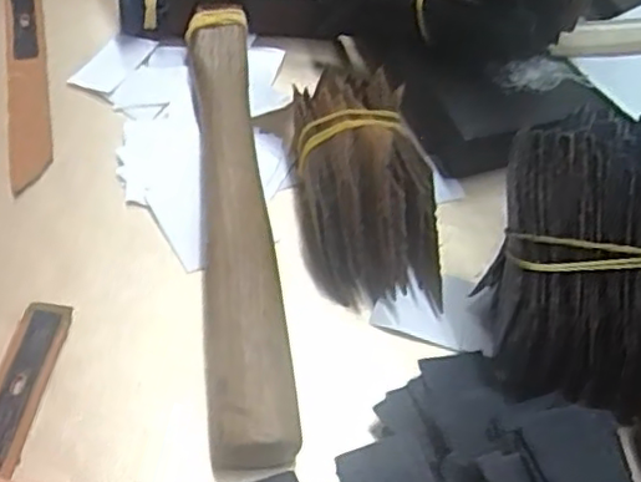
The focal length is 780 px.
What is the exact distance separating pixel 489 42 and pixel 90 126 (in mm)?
150

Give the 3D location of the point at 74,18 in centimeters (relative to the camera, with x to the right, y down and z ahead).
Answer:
(-11.1, -10.0, 34.4)

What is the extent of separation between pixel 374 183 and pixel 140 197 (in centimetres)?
8.7

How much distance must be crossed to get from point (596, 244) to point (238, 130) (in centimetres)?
13.3

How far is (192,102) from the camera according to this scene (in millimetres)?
306

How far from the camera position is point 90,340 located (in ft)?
0.81

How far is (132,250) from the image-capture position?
26.7cm

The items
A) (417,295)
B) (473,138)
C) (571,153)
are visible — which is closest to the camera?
(571,153)

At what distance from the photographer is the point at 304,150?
0.887ft

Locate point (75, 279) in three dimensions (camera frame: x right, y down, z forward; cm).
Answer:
(-8.4, 1.3, 25.7)

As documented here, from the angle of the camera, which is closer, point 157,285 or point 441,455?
point 441,455

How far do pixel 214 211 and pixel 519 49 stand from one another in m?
0.12

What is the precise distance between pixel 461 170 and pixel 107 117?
137 millimetres

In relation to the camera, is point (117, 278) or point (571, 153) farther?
point (117, 278)

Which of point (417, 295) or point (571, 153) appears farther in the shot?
point (417, 295)

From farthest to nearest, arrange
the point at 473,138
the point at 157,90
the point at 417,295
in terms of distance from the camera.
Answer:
the point at 157,90 → the point at 473,138 → the point at 417,295

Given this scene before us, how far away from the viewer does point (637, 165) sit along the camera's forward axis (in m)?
0.21

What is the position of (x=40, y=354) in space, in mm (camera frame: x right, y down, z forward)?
(-89, 36, 238)

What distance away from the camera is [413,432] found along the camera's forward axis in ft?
0.72

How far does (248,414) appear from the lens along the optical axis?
21.3cm

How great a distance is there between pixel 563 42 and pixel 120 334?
0.19 metres

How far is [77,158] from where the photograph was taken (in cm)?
28.8

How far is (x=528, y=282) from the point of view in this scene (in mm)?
217
